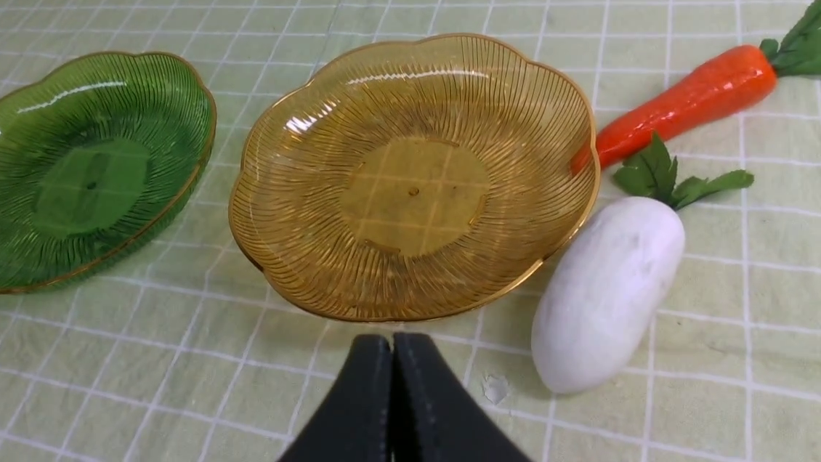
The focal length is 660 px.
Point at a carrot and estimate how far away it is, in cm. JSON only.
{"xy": [731, 81], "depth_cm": 43.9}
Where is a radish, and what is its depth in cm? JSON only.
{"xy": [612, 277], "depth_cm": 35.6}
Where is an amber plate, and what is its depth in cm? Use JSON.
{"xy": [409, 201], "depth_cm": 47.8}
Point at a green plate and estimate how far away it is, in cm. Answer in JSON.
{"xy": [63, 183], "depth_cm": 57.1}
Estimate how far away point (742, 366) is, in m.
0.360
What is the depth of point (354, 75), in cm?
51.6
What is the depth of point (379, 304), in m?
0.424
